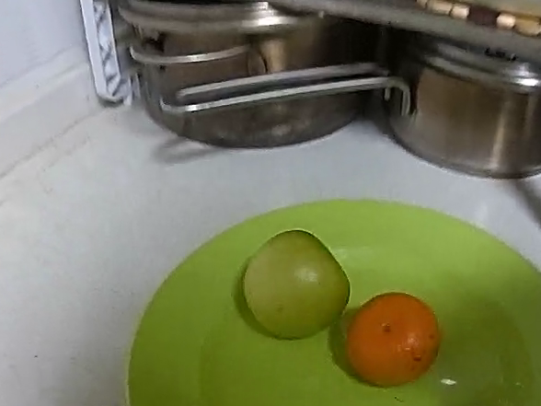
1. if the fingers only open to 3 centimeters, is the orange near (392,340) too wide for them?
Yes.
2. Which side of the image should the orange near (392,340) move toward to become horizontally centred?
Left.
